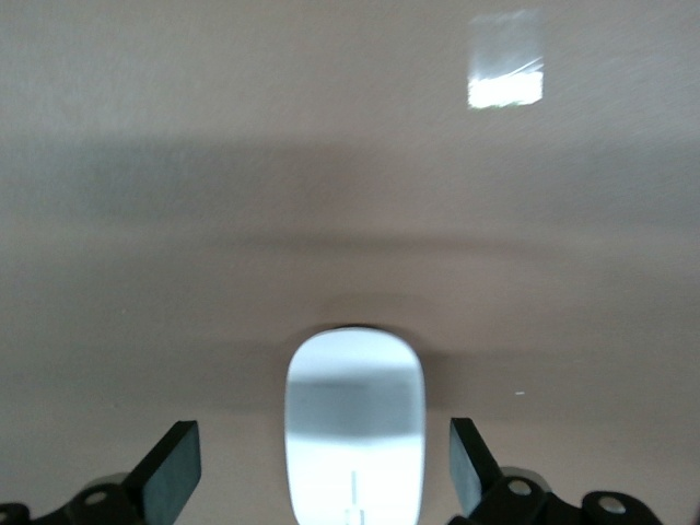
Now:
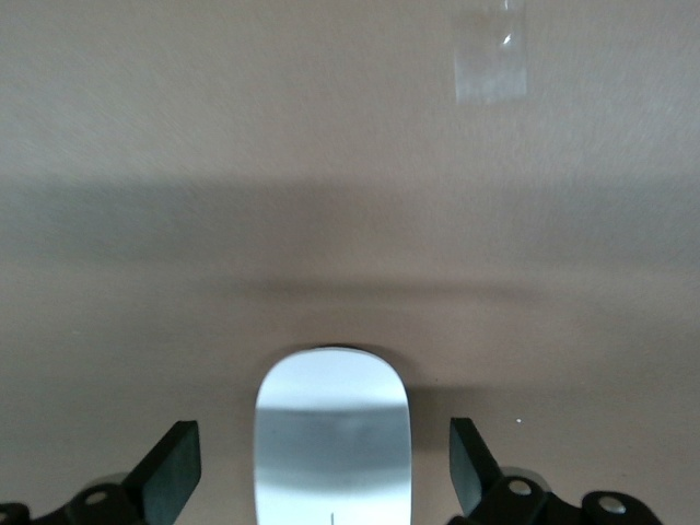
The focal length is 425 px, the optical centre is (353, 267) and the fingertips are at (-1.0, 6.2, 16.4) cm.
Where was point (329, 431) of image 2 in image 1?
[352, 399]
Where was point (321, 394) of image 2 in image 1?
[344, 367]
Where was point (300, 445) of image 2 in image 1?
[326, 412]
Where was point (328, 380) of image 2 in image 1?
[351, 355]
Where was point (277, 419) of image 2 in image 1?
[305, 390]
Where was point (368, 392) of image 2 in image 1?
[386, 363]
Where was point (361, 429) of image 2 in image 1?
[380, 397]
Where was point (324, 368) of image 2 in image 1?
[347, 344]
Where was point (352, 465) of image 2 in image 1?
[372, 428]
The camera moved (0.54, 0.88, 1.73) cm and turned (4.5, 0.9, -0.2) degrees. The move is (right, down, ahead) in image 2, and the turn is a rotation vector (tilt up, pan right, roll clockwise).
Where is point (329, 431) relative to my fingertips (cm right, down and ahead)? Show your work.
Match in image 1: (352, 399)
Lens distortion: small
Without the rotation = (352, 399) rotated by (-4.5, -0.9, 0.2) degrees = (345, 437)
Shift in x = 345 - 329 = 16 px
Pixels from centre = 345 - 353 = -8 px
Depth = (focal length · move right - pixels from centre · move ahead) / shift = (425 · 0.54 - (-8) · 1.73) / 16 = (229.5 - (-13.84)) / 16 = 243.34 / 16 = 15.2 cm
Right of the camera = (x - centre x) · depth / focal length = (329 - 353) · 15.2 / 425 = -0.9 cm
Down from the camera = (y - centre y) · depth / focal length = (431 - 267) · 15.2 / 425 = 5.9 cm
Offset = (right, down, depth) - fingertips = (-0.9, 5.9, 15.2) - (-1.0, 6.2, 16.4) = (0.1, -0.3, -1.2) cm
Would the fingertips close on that exact spot? yes
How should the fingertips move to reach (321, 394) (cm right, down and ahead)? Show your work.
Match in image 1: (344, 367)
Lens distortion: small
Without the rotation = (344, 367) rotated by (-4.5, -0.9, 0.2) degrees = (337, 403)
Shift in x = 337 - 321 = 16 px
Pixels from centre = 337 - 353 = -16 px
Depth = (focal length · move right - pixels from centre · move ahead) / shift = (425 · 0.54 - (-16) · 1.73) / 16 = (229.5 - (-27.68)) / 16 = 257.18 / 16 = 16.1 cm
Right of the camera = (x - centre x) · depth / focal length = (321 - 353) · 16.1 / 425 = -1.2 cm
Down from the camera = (y - centre y) · depth / focal length = (394 - 267) · 16.1 / 425 = 4.8 cm
Offset = (right, down, depth) - fingertips = (-1.2, 4.8, 16.1) - (-1.0, 6.2, 16.4) = (-0.2, -1.4, -0.3) cm
Would the fingertips close on that exact spot? maybe
